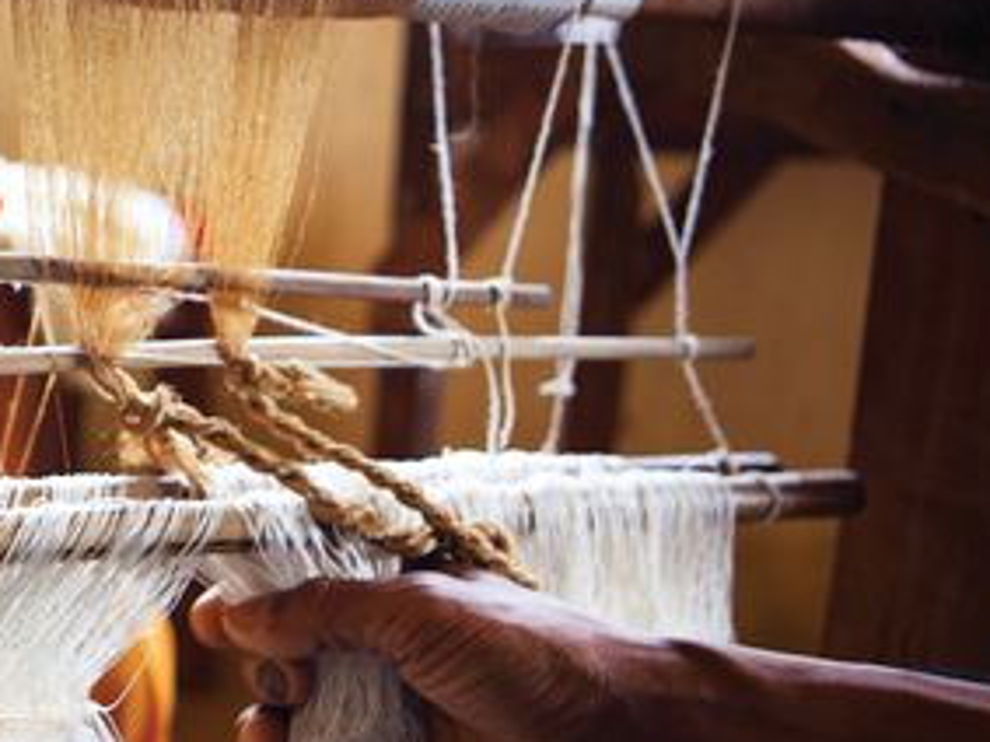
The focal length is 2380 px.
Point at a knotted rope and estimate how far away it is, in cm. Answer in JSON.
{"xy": [306, 446], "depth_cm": 89.5}
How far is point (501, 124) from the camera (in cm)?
127.6
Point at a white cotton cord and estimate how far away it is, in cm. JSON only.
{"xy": [575, 246], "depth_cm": 105.8}
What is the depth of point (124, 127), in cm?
85.7
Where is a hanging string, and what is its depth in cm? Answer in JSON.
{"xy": [449, 229], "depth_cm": 100.7}
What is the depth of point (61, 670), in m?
0.874
